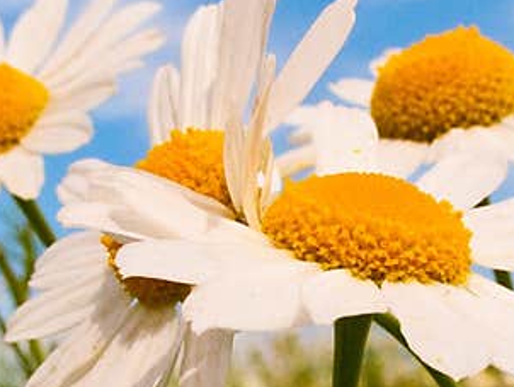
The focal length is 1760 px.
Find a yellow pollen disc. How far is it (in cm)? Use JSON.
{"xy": [371, 229], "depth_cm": 11.2}
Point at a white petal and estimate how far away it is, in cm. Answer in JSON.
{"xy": [310, 58], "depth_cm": 11.1}
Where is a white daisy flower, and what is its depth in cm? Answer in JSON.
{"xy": [387, 265], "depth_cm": 11.1}
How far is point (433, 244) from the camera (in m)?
0.11
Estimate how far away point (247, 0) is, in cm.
11.2
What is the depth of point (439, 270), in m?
0.11
